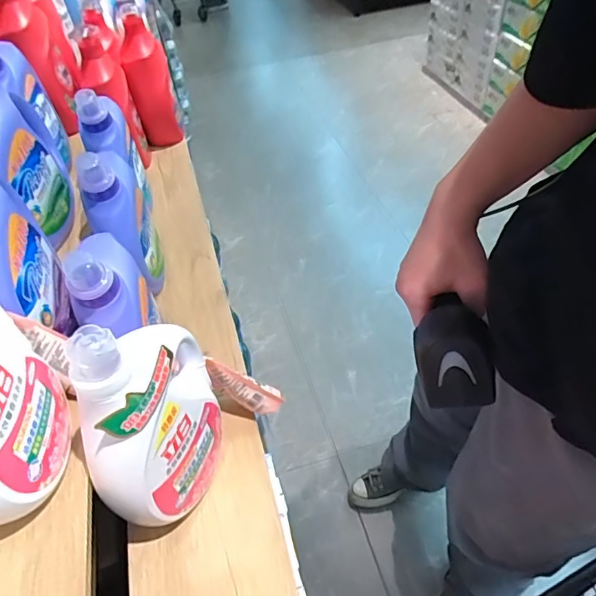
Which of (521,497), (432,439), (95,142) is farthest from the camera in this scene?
(432,439)

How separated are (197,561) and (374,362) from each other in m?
1.214

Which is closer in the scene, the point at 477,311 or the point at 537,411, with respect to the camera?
the point at 477,311

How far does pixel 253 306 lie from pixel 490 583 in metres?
1.282

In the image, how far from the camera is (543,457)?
0.572 meters

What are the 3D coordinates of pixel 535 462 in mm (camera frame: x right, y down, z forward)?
(288, 200, 584)

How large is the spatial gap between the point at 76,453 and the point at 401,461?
94.0 cm

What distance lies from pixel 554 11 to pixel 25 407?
0.607m

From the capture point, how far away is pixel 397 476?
4.519 feet

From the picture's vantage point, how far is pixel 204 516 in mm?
669

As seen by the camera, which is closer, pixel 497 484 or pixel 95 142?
pixel 497 484

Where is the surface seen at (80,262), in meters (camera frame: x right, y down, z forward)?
(-0.268, -0.044, 0.602)

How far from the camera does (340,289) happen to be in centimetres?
212.8

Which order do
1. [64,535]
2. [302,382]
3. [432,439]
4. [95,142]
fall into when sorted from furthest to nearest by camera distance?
1. [302,382]
2. [432,439]
3. [95,142]
4. [64,535]

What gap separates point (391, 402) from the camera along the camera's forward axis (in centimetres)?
163.7

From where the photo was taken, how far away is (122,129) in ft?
3.497

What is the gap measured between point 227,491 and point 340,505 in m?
0.832

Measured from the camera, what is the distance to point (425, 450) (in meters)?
1.157

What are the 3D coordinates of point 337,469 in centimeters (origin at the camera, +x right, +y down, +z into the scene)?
(12.5, 53.6, 150.7)

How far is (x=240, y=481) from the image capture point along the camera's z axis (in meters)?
0.704

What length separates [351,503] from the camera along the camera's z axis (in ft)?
4.640

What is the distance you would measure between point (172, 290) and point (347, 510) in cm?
85.8

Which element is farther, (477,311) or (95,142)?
(95,142)
